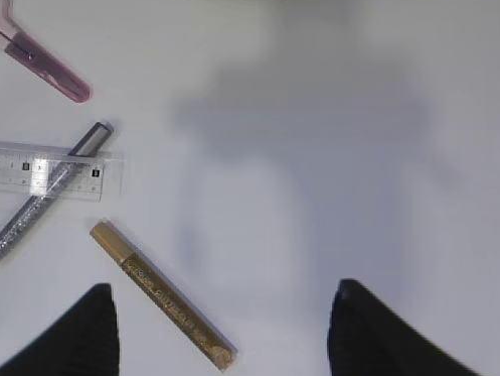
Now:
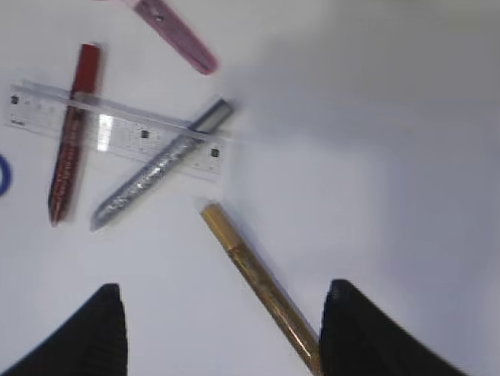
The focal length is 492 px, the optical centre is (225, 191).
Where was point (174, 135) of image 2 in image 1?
[56, 163]
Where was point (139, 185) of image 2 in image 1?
[27, 217]
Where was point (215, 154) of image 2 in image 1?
[96, 174]
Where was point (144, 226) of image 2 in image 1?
[39, 256]
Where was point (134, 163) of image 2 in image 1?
[19, 196]
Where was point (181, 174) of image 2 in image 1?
[68, 200]
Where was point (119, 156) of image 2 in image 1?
[4, 192]
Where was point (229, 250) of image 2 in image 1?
[122, 263]
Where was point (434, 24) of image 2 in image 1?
[276, 32]
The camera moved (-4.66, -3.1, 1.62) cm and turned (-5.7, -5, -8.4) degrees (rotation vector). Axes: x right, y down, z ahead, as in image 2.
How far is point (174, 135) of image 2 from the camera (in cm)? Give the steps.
Same point in image 1: (56, 163)
Lens distortion: small
Corrected for the turn = (56, 163) rotated by (5.7, 5, 8.4) degrees = (110, 94)
Shift in x = 110 - 174 = -64 px
Pixels from centre = 110 - 225 = -115 px
Depth = (focal length * move right - pixels from centre * move ahead) / shift = (492 * (-4.66) - (-115) * 1.62) / (-64) = (-2292.72 - (-186.3)) / (-64) = -2106.42 / (-64) = 32.9 cm
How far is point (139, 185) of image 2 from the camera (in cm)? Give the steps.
Same point in image 1: (27, 217)
Lens distortion: small
Corrected for the turn = (27, 217) rotated by (5.7, 5, 8.4) degrees = (77, 143)
Shift in x = 77 - 139 = -62 px
Pixels from centre = 77 - 225 = -148 px
Depth = (focal length * move right - pixels from centre * move ahead) / shift = (492 * (-4.66) - (-148) * 1.62) / (-62) = (-2292.72 - (-239.76)) / (-62) = -2052.96 / (-62) = 33.1 cm
